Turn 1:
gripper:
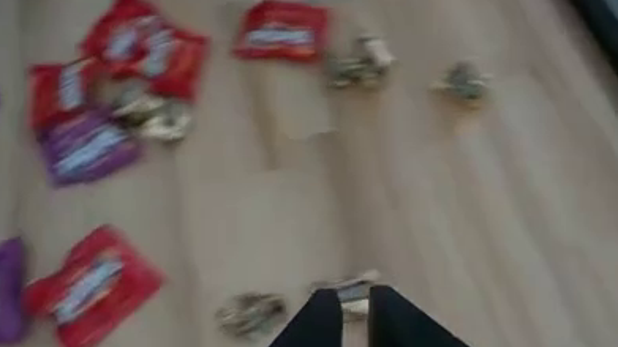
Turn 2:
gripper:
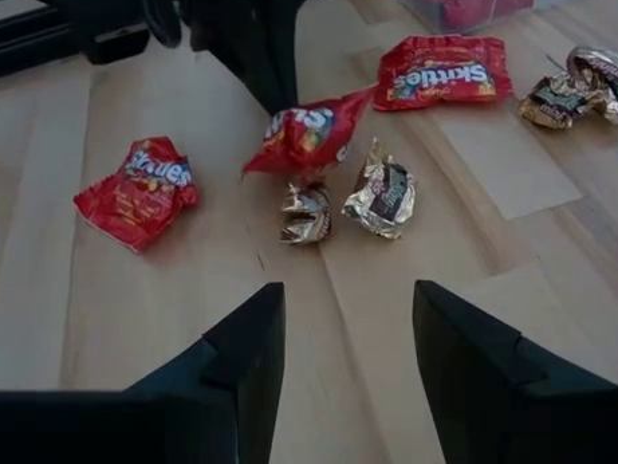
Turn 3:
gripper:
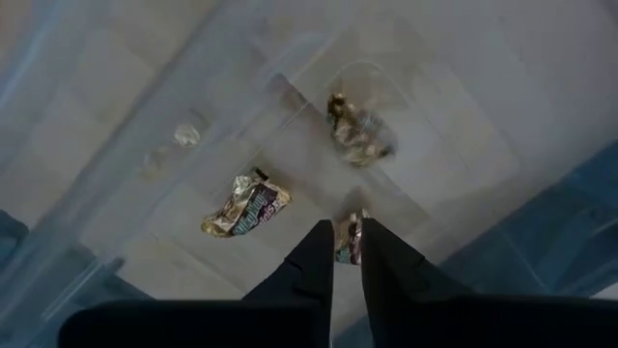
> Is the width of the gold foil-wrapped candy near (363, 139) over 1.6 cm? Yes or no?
Yes.
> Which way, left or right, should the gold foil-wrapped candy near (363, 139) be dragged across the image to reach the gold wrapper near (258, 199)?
Left.
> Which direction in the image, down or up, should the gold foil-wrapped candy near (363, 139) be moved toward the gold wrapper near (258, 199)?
Down.
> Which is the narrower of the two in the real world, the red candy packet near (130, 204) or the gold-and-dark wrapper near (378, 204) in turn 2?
The gold-and-dark wrapper.
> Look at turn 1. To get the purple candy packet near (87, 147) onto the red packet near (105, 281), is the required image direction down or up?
Down.
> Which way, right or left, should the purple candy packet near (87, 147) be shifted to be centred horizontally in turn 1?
Right.
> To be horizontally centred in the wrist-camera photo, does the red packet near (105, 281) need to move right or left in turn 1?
Right.
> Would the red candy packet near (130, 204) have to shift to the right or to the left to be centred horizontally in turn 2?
Right.
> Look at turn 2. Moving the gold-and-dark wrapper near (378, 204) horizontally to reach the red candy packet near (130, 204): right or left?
Left.
